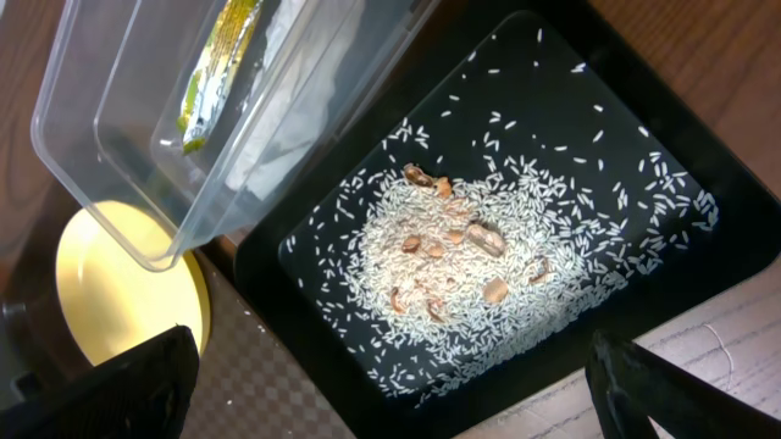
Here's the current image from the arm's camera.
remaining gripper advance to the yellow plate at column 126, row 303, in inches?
9.3
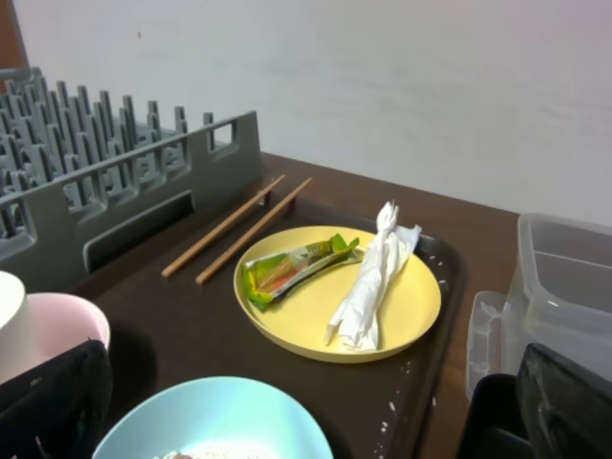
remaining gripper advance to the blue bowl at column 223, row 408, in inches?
4.0
